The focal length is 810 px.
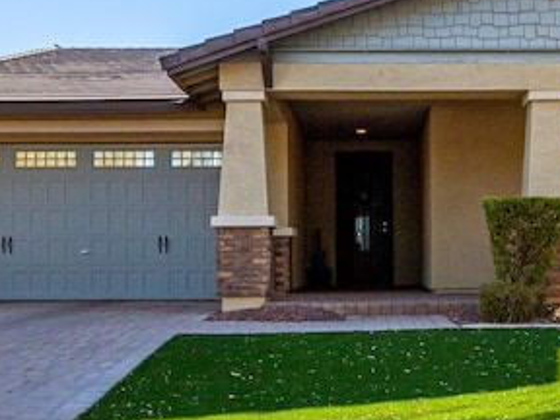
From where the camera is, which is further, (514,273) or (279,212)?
(279,212)

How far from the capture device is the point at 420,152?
16223 mm

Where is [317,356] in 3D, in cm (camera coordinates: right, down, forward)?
(40, 148, 831)

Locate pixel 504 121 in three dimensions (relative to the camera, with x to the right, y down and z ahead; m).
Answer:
(3.88, -1.53, 13.58)

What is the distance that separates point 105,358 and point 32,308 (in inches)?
211

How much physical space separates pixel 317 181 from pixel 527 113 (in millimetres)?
7082

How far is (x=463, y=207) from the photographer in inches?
538

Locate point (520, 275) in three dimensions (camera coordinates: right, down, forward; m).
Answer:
(3.19, 0.87, 10.53)

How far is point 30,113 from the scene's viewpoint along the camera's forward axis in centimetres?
1380

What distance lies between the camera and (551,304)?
35.7 feet

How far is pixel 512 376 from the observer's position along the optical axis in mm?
7210

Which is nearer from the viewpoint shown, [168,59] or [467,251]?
[168,59]

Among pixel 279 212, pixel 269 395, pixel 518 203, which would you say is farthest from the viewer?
pixel 279 212

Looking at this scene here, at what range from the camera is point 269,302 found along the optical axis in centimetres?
1205

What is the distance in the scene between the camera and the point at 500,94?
1156 cm

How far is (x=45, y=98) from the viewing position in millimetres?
13773

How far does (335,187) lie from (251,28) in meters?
7.34

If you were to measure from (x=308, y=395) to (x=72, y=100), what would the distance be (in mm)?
8459

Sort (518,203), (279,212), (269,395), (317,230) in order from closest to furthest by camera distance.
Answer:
1. (269,395)
2. (518,203)
3. (279,212)
4. (317,230)

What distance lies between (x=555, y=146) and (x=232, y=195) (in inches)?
184

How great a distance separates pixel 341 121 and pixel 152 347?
7248 millimetres

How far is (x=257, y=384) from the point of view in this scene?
7.20 metres

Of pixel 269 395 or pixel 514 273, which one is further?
pixel 514 273
